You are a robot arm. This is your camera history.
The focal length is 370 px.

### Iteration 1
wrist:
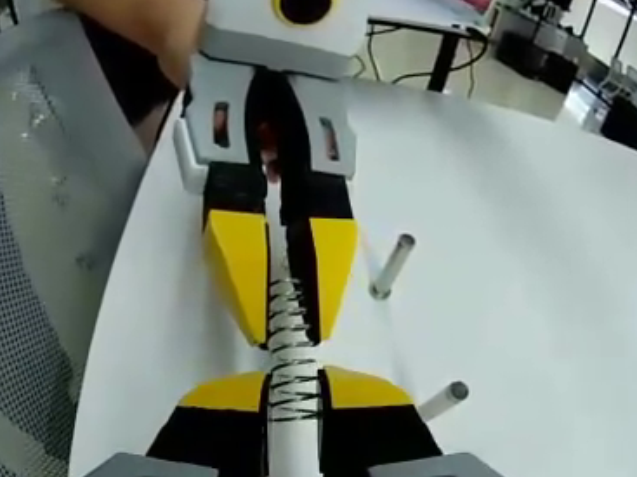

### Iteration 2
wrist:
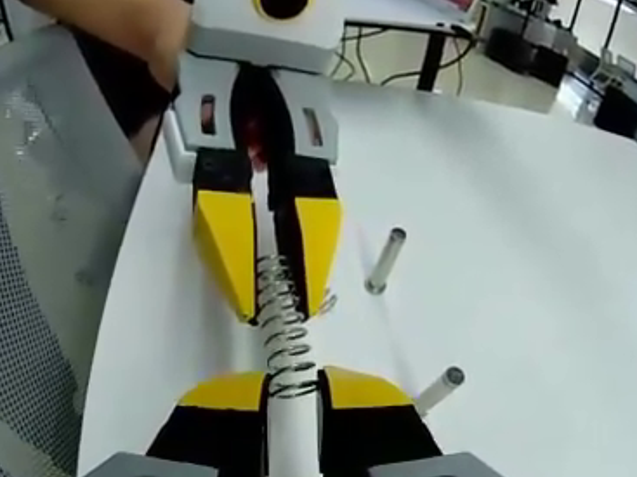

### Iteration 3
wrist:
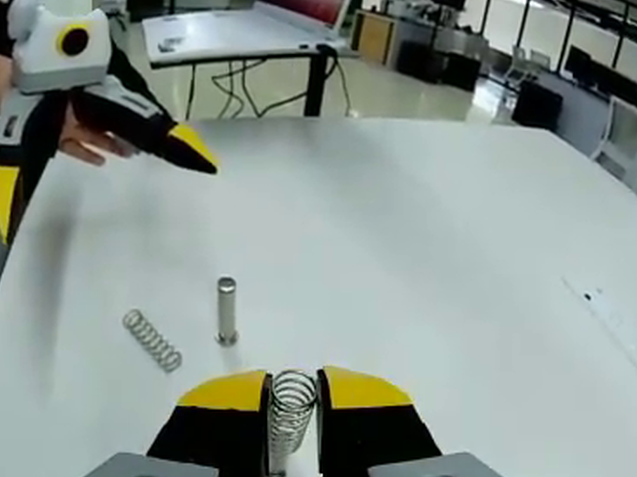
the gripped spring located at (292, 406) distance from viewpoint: 11.8cm
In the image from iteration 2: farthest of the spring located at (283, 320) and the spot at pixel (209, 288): The spot at pixel (209, 288)
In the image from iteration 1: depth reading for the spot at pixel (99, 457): 15.1cm
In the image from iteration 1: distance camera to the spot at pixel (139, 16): 21.4cm
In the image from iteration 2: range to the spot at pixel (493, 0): 390.4cm
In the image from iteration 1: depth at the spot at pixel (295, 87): 17.0cm
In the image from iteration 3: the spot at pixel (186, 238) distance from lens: 32.7cm
